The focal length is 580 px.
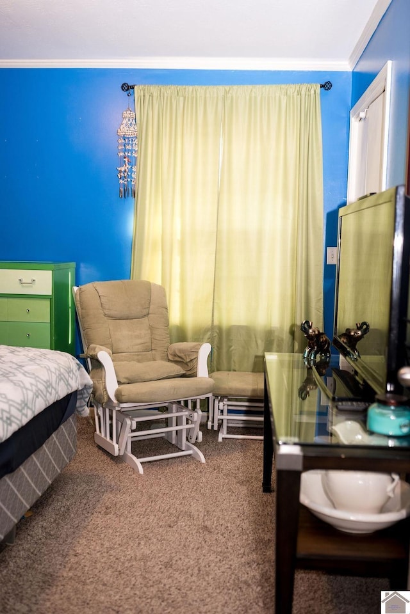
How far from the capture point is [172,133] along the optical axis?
409cm

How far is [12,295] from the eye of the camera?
13.0 feet

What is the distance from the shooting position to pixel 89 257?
4305 mm

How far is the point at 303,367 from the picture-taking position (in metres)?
2.62

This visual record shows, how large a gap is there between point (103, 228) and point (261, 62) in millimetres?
1618

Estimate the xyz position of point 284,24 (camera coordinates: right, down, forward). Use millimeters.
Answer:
(457, -1632, 3348)

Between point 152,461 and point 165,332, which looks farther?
point 165,332

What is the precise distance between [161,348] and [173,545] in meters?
1.65

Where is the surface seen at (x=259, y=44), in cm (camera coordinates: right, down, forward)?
(35, -168, 371)

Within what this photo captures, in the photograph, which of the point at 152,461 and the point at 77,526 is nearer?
the point at 77,526

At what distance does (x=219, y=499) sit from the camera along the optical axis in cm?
281

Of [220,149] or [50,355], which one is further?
[220,149]

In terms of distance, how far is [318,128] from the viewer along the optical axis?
3998 mm

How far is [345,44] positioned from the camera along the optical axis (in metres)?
3.66

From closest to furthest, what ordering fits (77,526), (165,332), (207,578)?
(207,578) < (77,526) < (165,332)

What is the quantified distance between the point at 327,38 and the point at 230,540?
2.93 meters

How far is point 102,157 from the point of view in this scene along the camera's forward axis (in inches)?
167

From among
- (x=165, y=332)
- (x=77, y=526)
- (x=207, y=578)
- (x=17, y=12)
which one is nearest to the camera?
(x=207, y=578)

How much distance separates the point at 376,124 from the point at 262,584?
8.37 feet

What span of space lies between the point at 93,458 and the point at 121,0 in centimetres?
251

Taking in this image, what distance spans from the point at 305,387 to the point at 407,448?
0.73 metres

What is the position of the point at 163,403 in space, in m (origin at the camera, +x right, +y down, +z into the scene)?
(-0.24, 0.56, 3.34)

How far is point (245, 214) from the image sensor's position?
4.10 m
